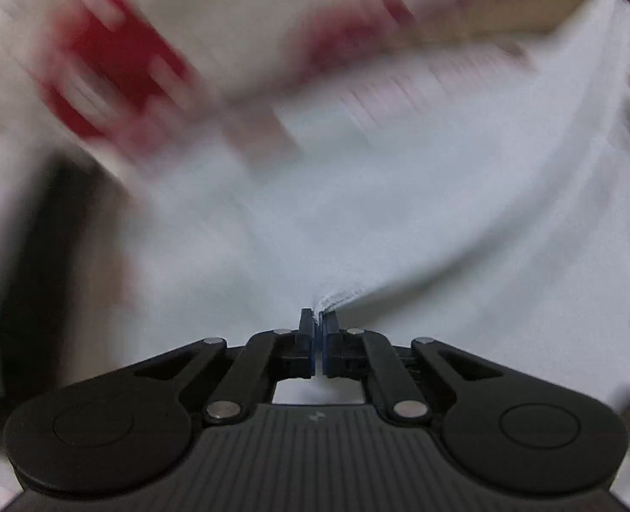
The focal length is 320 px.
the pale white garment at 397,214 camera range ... 27.1 cm
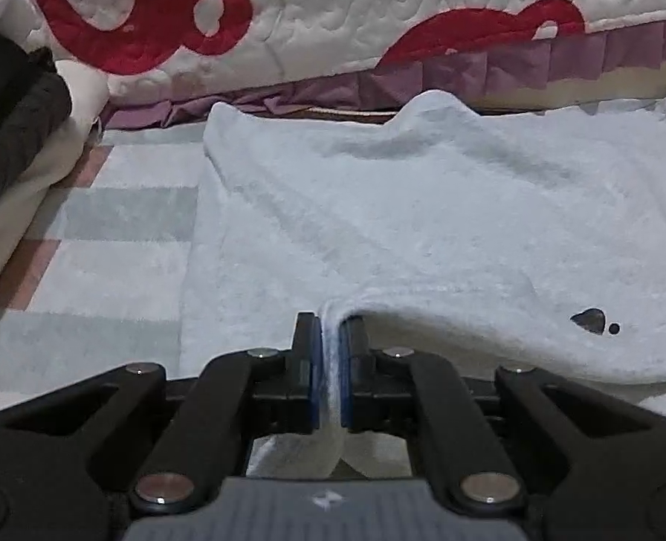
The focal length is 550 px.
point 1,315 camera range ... 32.4 cm
